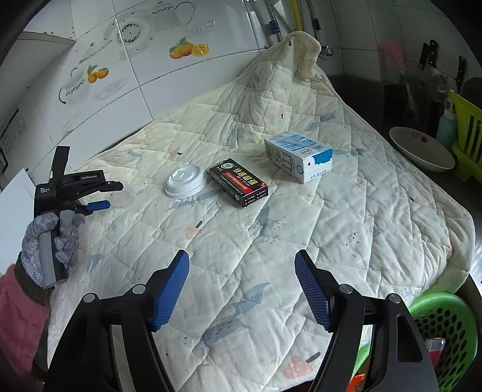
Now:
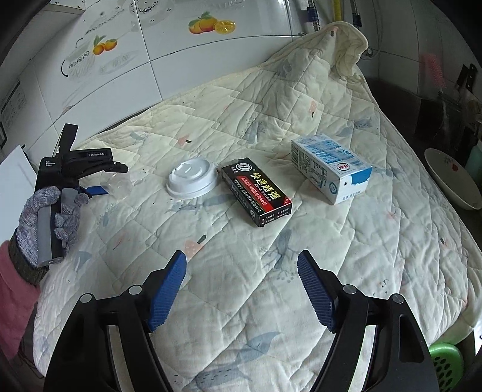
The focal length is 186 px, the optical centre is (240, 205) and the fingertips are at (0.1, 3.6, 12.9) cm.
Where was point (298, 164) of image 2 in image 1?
[272, 158]
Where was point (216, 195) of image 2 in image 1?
[207, 191]
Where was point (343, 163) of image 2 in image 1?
[306, 149]
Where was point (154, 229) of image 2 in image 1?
[158, 224]
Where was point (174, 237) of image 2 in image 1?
[176, 227]
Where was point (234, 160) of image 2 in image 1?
[220, 162]
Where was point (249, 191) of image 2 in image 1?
[233, 181]
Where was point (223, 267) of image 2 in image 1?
[218, 240]
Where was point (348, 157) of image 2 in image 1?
[311, 144]
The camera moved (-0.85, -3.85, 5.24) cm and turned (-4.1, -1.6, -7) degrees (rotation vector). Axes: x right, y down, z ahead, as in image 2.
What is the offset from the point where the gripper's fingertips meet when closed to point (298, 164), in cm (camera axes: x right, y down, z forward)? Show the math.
Match in image 1: (272, 158)
Lens distortion: small
Corrected for the turn = (272, 158) rotated by (4.1, 1.6, 7) degrees = (285, 148)
Disparity in y = 148 - 164 = -16 px
Pixels from centre = 148 - 205 = -57 px
Depth = (focal length * move down - pixels from centre * move ahead) / disparity = (186 * (-3.85) - (-57) * 5.24) / (-16) = (-716.1 - (-298.68)) / (-16) = -417.42 / (-16) = 26.1 cm
Right of the camera: about 8.6 cm
Down from the camera: about -6.1 cm
From the fingertips = (right, down, depth) - fingertips = (8.6, -6.1, 26.1) - (0.1, 3.6, 12.9) = (8.5, -9.7, 13.2) cm
Between the fingers? no
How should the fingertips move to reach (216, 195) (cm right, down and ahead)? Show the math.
Match in image 1: (207, 191)
Lens distortion: small
Corrected for the turn = (207, 191) rotated by (4.1, 1.6, 7) degrees = (215, 174)
Disparity in y = 174 - 195 = -21 px
Pixels from centre = 174 - 205 = -31 px
Depth = (focal length * move down - pixels from centre * move ahead) / disparity = (186 * (-3.85) - (-31) * 5.24) / (-21) = (-716.1 - (-162.44)) / (-21) = -553.66 / (-21) = 26.4 cm
Right of the camera = (x - centre x) * depth / focal length = (216 - 240) * 26.4 / 186 = -3.4 cm
Down from the camera = (y - centre y) * depth / focal length = (195 - 205) * 26.4 / 186 = -1.4 cm
From the fingertips = (right, down, depth) - fingertips = (-3.4, -1.4, 26.4) - (0.1, 3.6, 12.9) = (-3.5, -5.0, 13.5) cm
Between the fingers? no
